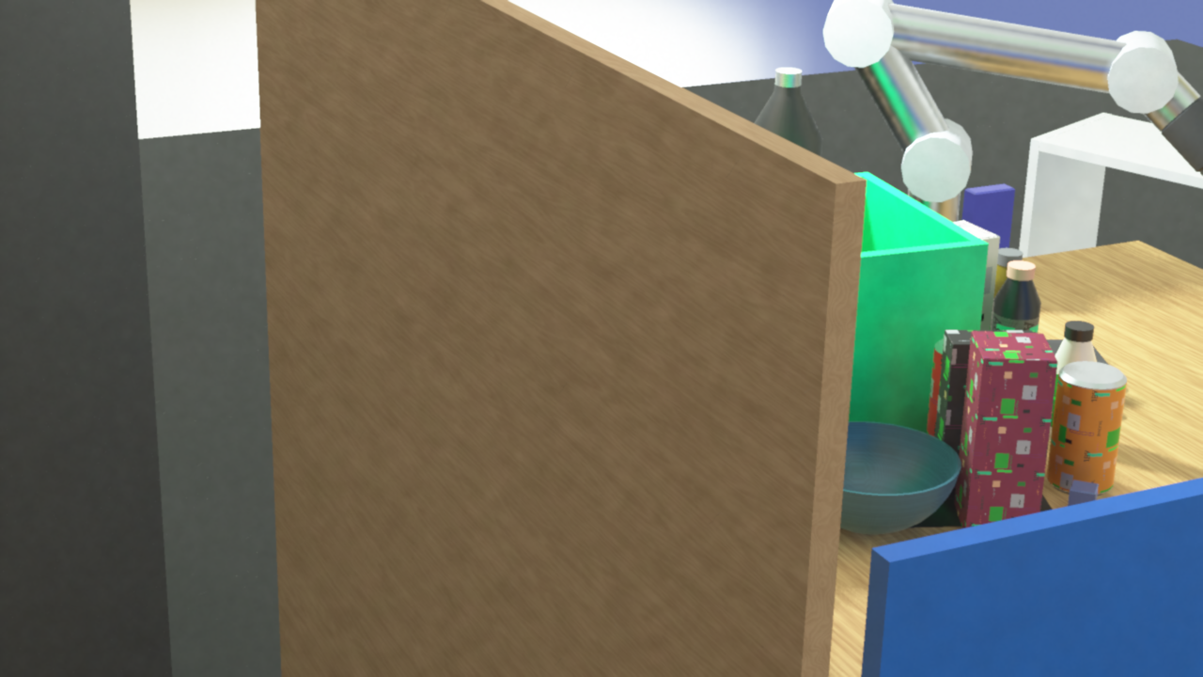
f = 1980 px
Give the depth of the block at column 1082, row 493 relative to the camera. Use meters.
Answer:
1.92
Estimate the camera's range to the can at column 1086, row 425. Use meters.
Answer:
1.94
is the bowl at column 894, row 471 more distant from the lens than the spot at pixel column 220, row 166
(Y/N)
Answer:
N.
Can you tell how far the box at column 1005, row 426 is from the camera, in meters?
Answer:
1.84
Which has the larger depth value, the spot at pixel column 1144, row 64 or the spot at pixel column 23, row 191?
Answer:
spot at pixel column 23, row 191
